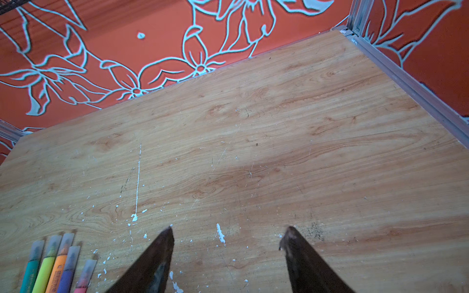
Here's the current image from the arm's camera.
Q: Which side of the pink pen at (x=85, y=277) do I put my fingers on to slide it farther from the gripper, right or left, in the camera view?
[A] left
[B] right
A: B
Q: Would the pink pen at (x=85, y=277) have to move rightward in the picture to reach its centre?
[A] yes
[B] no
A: A
